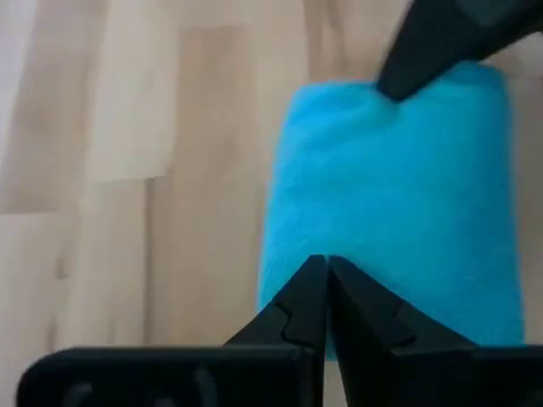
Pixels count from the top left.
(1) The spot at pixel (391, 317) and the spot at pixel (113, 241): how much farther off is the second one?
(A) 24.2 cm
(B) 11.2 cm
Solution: (B)
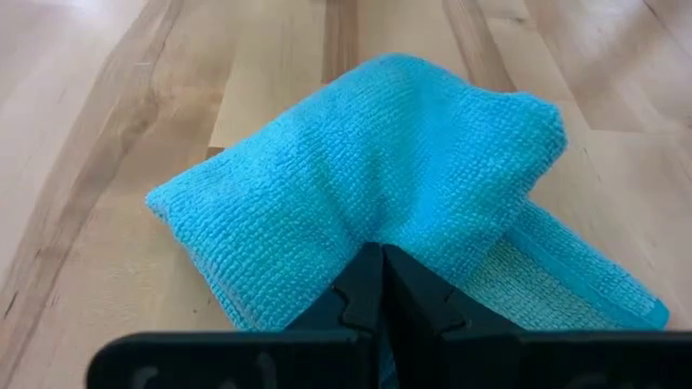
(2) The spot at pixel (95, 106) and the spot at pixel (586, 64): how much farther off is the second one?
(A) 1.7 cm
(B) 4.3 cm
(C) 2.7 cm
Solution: (B)
